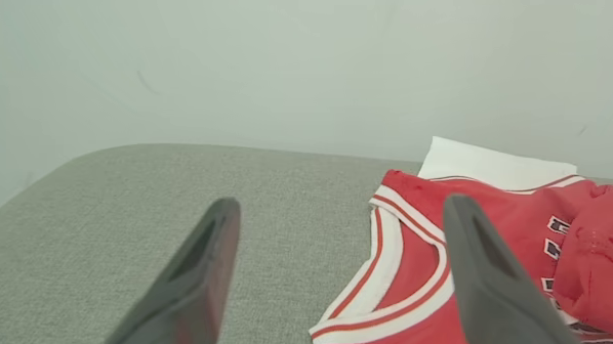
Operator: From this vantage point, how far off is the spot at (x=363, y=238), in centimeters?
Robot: 35.8 centimeters, roughly.
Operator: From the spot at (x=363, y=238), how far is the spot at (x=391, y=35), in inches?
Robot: Looks like 13.6 inches.
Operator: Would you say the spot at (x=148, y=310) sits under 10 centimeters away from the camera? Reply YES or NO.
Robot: YES
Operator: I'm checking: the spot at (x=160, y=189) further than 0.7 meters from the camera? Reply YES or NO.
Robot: NO
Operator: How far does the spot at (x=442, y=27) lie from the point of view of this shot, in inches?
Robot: That's 23.9 inches.
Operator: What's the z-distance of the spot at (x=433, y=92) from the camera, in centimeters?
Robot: About 63.7 centimeters from the camera.
